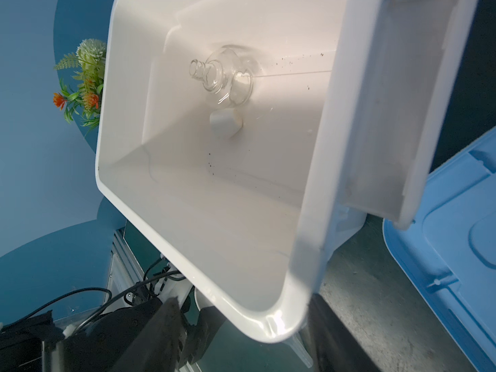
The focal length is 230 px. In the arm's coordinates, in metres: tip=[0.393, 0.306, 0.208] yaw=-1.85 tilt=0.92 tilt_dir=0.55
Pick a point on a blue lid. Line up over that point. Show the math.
Blue lid: pixel (477, 252)
Going straight down, the gripper lands at: (368, 245)
Offset right in the picture ≈ 0.079 m
Offset up in the picture ≈ 0.004 m
Picture right, in the arm's axes = (cos(yaw), sin(yaw)) = (cos(-1.85), sin(-1.85)) = (-0.276, -0.961)
Picture up, in the arm's axes = (-sin(yaw), cos(yaw)) = (0.961, -0.276)
Move = offset right × picture right + offset up × picture up = 0.079 × (-0.276, -0.961) + 0.004 × (0.961, -0.276) = (-0.018, -0.077) m
New position = tip + move = (0.393, 0.306) + (-0.018, -0.077) = (0.375, 0.229) m
Length of the move = √((-0.018)² + (-0.077)²) = 0.079 m
Lined up already (within 0.02 m)? 0.079 ≥ 0.02, so no
